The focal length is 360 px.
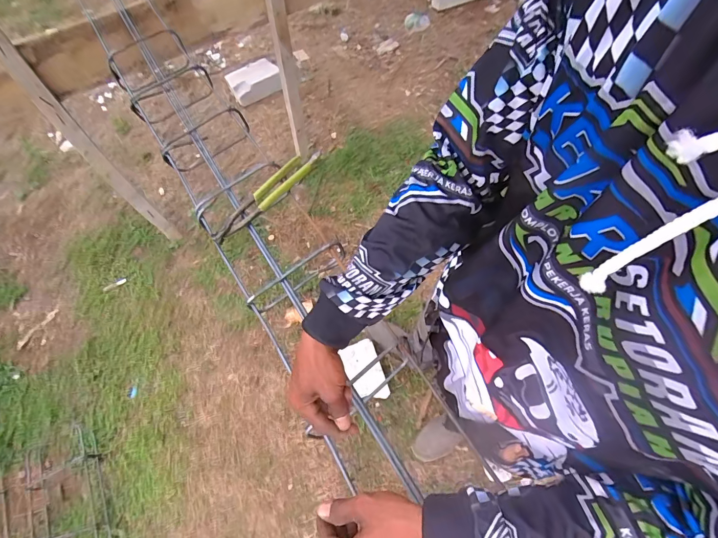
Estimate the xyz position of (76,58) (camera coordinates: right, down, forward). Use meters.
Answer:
(-0.788, -0.590, 1.003)

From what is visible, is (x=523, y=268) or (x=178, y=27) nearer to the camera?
(x=523, y=268)

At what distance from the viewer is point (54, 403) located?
4.196 feet

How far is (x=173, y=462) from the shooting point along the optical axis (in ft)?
3.92

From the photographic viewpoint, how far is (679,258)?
0.17 metres

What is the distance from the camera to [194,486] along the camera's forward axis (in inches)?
45.59

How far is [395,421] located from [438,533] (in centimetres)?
95.1

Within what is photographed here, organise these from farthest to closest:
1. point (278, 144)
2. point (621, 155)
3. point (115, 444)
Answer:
point (278, 144), point (115, 444), point (621, 155)

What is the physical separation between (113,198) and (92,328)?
0.64m

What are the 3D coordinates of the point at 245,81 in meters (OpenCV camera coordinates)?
(-0.614, -1.011, 1.936)

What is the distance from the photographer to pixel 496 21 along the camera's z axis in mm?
2092

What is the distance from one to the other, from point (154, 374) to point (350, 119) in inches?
57.50

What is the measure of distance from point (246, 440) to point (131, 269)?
2.889 ft

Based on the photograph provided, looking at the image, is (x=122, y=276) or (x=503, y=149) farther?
(x=122, y=276)

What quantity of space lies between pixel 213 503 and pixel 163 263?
94.8 cm

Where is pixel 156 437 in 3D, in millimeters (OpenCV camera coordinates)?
(-698, 582, 1239)

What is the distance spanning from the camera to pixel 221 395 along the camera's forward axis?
1.28m

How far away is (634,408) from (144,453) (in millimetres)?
1446

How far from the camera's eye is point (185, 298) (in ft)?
4.81

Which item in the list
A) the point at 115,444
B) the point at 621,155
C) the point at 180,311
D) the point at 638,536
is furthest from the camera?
the point at 180,311

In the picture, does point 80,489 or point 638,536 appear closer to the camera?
point 638,536

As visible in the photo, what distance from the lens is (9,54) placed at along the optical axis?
35.94 inches

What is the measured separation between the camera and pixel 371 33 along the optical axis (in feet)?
7.26
